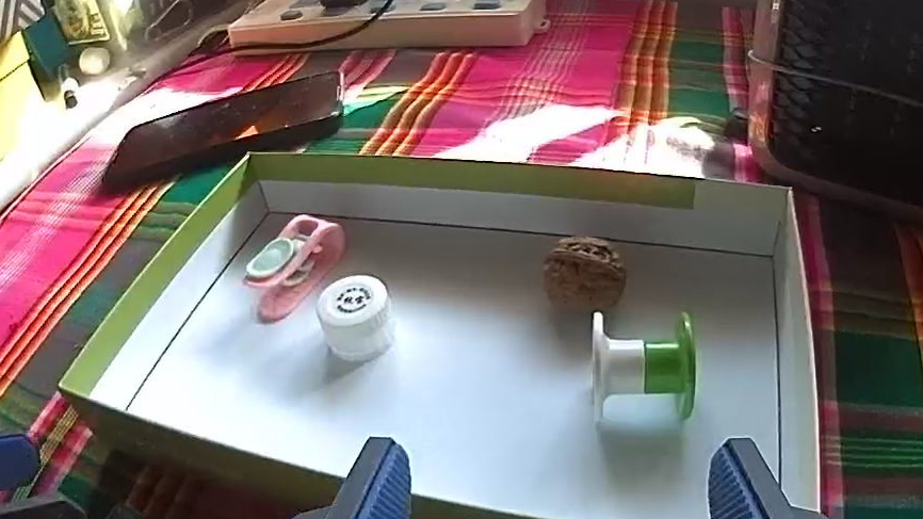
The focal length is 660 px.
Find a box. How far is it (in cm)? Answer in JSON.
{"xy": [484, 391], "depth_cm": 22.1}
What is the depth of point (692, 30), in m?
0.46
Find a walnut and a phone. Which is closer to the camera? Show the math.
Walnut: pixel (585, 276), depth ≈ 23.1 cm
Phone: pixel (294, 112), depth ≈ 36.0 cm
Comparison: 23.1 < 36.0
Closer: walnut
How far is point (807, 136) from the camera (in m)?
0.27
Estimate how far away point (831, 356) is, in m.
0.23
